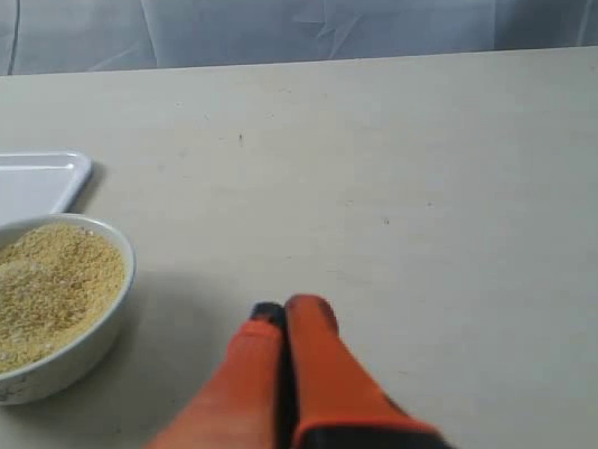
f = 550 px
Operator: Does the photo show a bowl?
Robot: Yes.
Operator: Depth to the spot at column 432, row 413, please.
Robot: 297 millimetres.
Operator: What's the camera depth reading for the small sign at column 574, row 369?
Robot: I can't tell, because I don't see any small sign.
Operator: What's the depth of the spot at column 59, row 91 in this frame?
Robot: 632 millimetres.
